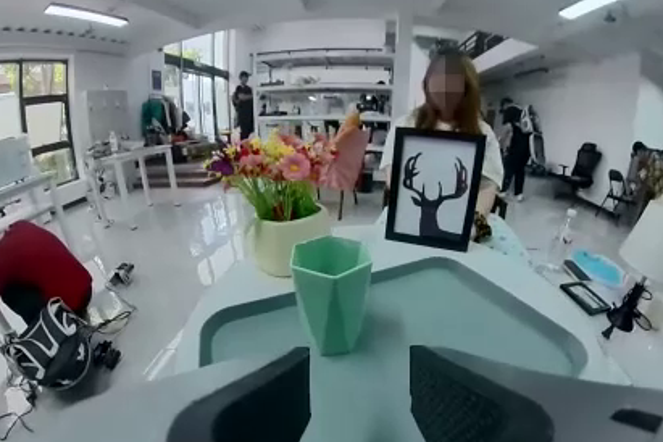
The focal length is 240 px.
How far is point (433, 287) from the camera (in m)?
0.31
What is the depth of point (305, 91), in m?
3.08
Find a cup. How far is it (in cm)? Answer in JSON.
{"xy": [329, 292], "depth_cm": 17.2}
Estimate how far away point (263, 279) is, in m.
0.31
